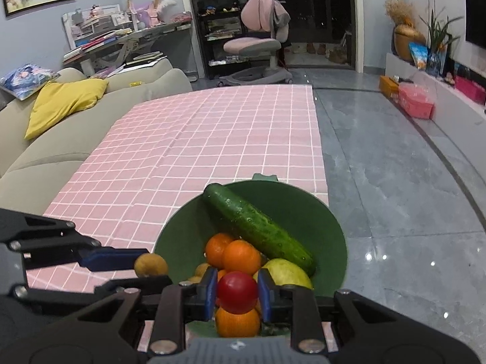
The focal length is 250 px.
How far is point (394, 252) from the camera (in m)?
0.745
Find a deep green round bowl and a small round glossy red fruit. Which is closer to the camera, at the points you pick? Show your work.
Deep green round bowl: pixel (326, 220), depth: about 26.3 cm
Small round glossy red fruit: pixel (237, 291), depth: about 12.6 cm
Depths: 12.6 < 26.3
Closer to the camera: small round glossy red fruit
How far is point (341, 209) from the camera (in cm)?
91.5
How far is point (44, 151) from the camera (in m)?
0.767
